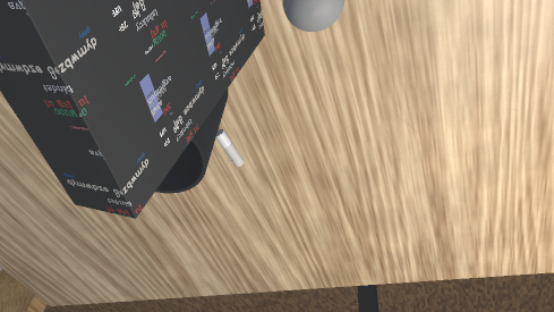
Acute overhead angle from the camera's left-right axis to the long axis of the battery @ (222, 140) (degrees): 65
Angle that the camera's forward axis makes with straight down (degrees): 43
